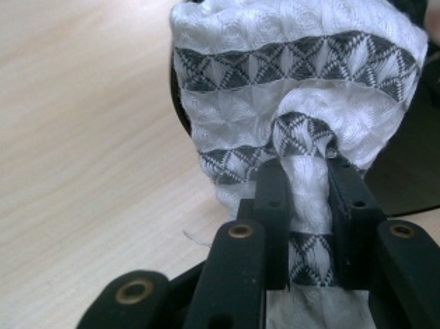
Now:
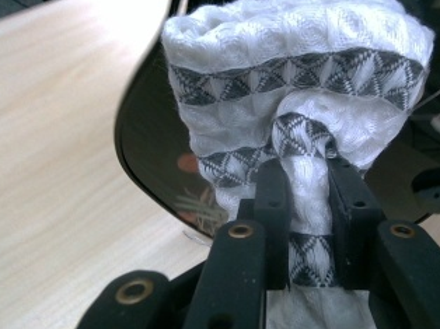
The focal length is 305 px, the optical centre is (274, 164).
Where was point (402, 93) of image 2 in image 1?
moved
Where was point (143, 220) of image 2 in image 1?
[166, 182]
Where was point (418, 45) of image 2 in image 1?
moved
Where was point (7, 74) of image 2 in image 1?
[15, 17]
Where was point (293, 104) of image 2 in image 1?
moved
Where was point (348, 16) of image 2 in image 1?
moved
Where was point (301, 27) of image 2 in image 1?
moved
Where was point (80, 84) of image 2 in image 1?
[96, 33]
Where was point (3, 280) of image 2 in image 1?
[11, 240]
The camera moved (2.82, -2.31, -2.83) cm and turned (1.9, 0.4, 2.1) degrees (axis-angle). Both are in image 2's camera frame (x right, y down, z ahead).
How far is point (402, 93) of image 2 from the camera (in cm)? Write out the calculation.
Match in image 1: it moved, so can't triangulate
Depth ~ 8.5 cm
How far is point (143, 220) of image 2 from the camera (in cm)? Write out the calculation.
Match in image 1: (166, 182)
Lens distortion: small
With the camera's turn undone = (166, 182) rotated by (-1.9, -0.4, -2.1) degrees = (164, 196)
Parallax in y = 196 - 220 = -24 px
Pixels from centre = 196 - 164 = 32 px
Depth = (focal length * move down - pixels from centre * move ahead) / parallax = (305 * (-2.31) - 32 * (-2.83)) / (-24) = (-704.55 - (-90.56)) / (-24) = -613.99 / (-24) = 25.6 cm
